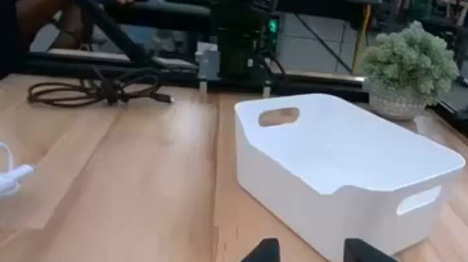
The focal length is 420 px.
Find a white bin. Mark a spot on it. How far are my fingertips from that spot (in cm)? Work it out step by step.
Where the fingertips would meet: pixel (317, 252), depth ≈ 10.9 cm
White bin: pixel (370, 168), depth ≈ 45.2 cm
Forward = object depth - fingertip depth = 45.2 - 10.9 = 34.3 cm
Right of the fingertips ≈ 9.1 cm
Down from the fingertips ≈ -3.3 cm
Straight-line distance = √(forward² + right² + down²) = √(34.3² + 9.1² + (-3.3)²) = 35.6 cm
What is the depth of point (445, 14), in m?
4.74
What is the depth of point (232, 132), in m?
0.56
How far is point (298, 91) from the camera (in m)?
0.73
